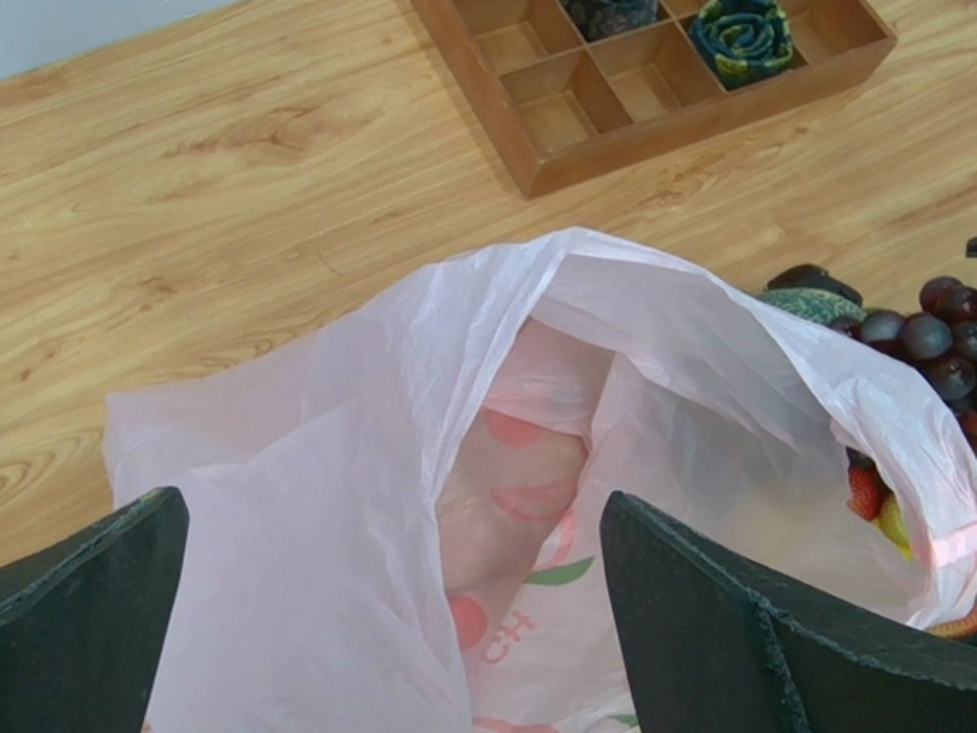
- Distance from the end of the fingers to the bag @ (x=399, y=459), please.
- 10.9 centimeters in a straight line.
